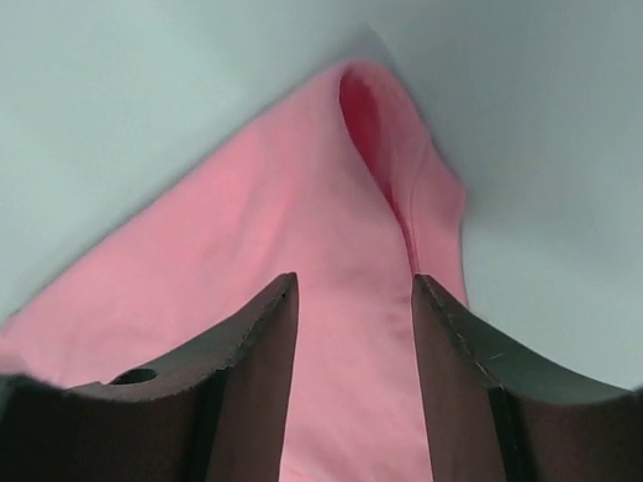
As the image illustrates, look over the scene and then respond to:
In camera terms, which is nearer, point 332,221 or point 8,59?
point 332,221

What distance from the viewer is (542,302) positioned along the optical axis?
0.158 meters

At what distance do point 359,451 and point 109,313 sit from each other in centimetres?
19.2

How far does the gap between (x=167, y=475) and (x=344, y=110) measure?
13.4cm

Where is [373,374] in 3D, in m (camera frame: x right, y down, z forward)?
(0.023, 0.059, 0.210)

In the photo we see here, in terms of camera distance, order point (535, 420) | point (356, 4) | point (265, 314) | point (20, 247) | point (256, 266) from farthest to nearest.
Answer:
point (20, 247)
point (256, 266)
point (356, 4)
point (265, 314)
point (535, 420)

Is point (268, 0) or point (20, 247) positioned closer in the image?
point (268, 0)

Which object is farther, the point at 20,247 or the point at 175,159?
the point at 20,247

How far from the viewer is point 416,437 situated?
0.707 feet

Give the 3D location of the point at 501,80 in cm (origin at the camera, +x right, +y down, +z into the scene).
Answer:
(5.2, -4.6, 13.7)

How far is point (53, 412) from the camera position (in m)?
0.039

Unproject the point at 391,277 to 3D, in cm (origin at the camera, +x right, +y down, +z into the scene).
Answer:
(2.7, 1.4, 18.5)

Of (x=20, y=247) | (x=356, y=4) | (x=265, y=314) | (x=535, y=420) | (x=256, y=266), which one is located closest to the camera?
(x=535, y=420)

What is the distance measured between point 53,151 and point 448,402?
26.8cm

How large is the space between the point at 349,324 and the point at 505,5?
5.14 inches

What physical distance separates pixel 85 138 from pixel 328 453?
0.209 metres

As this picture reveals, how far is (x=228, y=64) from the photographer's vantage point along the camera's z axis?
18.7 centimetres

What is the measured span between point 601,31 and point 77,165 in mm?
256

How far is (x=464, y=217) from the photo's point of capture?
16.1cm

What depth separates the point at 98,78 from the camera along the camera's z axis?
0.761 ft

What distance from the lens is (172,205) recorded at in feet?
0.785

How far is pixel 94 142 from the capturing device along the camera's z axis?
0.255 meters

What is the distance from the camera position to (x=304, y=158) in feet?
0.594
